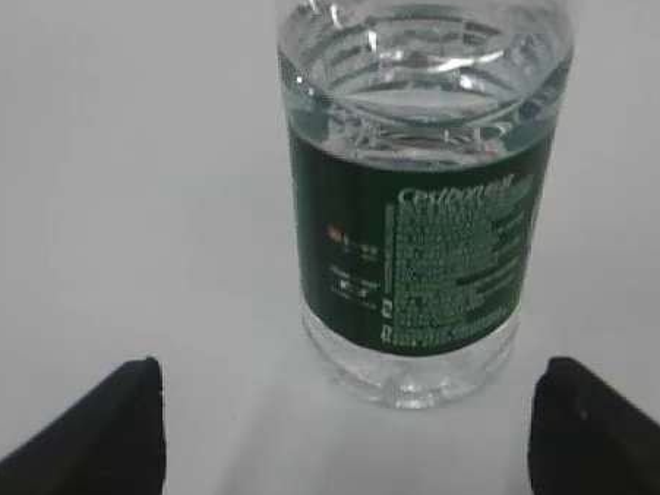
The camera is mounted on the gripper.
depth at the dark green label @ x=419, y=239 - 0.146 m
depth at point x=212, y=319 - 0.217 m
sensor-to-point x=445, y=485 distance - 0.174 m
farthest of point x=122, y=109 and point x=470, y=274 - point x=122, y=109
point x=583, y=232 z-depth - 0.240 m
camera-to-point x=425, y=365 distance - 0.173 m
